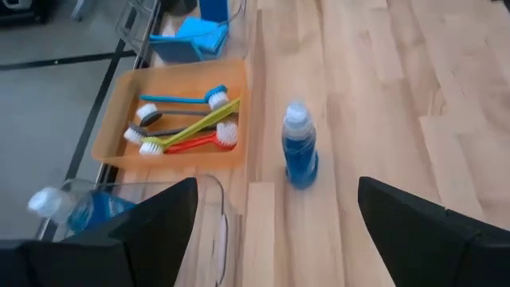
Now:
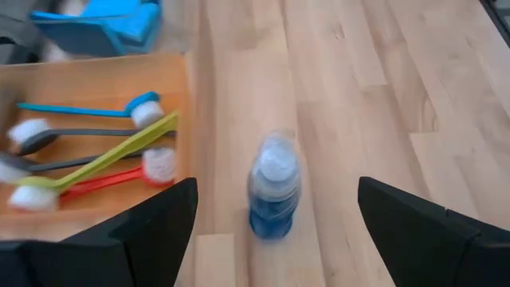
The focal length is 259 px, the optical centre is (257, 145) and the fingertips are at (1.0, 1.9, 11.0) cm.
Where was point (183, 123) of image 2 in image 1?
[243, 107]
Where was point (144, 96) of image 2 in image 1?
[216, 88]
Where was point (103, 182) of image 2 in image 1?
[190, 144]
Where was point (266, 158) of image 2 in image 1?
[289, 112]
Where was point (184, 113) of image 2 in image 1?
[243, 100]
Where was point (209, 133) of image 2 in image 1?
[260, 114]
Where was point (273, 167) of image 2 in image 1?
[292, 117]
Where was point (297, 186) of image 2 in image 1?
[312, 136]
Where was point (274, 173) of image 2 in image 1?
[293, 121]
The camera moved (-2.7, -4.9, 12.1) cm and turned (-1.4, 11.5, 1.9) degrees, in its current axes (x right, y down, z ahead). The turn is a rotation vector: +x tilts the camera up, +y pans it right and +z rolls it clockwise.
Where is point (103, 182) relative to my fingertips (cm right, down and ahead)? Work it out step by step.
In image 1: (190, 144)
Lens distortion: small
Corrected for the turn = (190, 144) rotated by (1.4, -11.5, -1.9) degrees = (131, 141)
Parallax in y = 141 − 182 = -41 px
Pixels from centre = 141 − 145 = -4 px
Depth = (focal length × move down − pixels from centre × move ahead) ÷ parallax = (259 × (-4.9) − (-4) × 12.1) ÷ (-41) = (-1269.1 − (-48.4)) ÷ (-41) = -1220.7 ÷ (-41) = 29.8 cm
Right of the camera = (x − centre x) × depth ÷ focal length = (103 − 257) × 29.8 ÷ 259 = -17.7 cm
Down from the camera = (y − centre y) × depth ÷ focal length = (182 − 145) × 29.8 ÷ 259 = 4.3 cm
From the fingertips = (right, down, depth) − fingertips = (-17.7, 4.3, 29.8) − (1.0, 1.9, 11.0) = (-18.7, 2.4, 18.8) cm
Is that point where the fingertips would close? no
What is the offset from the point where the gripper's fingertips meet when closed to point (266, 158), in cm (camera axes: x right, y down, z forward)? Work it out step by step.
In image 1: (289, 112)
Lens distortion: small
Corrected for the turn = (289, 112) rotated by (1.4, -11.5, -1.9) degrees = (236, 105)
Parallax in y = 105 − 158 = -53 px
Pixels from centre = 105 − 145 = -40 px
Depth = (focal length × move down − pixels from centre × move ahead) ÷ parallax = (259 × (-4.9) − (-40) × 12.1) ÷ (-53) = (-1269.1 − (-484)) ÷ (-53) = -785.1 ÷ (-53) = 14.8 cm
Right of the camera = (x − centre x) × depth ÷ focal length = (266 − 257) × 14.8 ÷ 259 = 0.5 cm
Down from the camera = (y − centre y) × depth ÷ focal length = (158 − 145) × 14.8 ÷ 259 = 0.7 cm
From the fingertips = (right, down, depth) − fingertips = (0.5, 0.7, 14.8) − (1.0, 1.9, 11.0) = (-0.5, -1.2, 3.8) cm
Is that point where the fingertips would close? no
